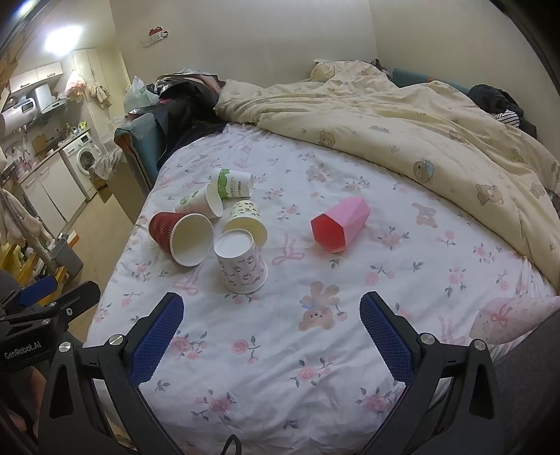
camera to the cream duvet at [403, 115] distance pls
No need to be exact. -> 541 mm.
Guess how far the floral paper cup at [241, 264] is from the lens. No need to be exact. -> 269 mm.
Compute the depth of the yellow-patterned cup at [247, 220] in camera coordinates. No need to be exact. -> 318 mm.
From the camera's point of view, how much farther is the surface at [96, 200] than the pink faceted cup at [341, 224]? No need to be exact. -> 1636 mm.
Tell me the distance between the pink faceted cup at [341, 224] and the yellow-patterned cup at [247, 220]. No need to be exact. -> 137 mm.
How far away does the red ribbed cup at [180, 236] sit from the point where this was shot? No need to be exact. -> 317 mm.
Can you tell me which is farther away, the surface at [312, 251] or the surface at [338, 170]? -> The surface at [338, 170].
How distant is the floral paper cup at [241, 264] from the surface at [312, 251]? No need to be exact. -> 122 mm.
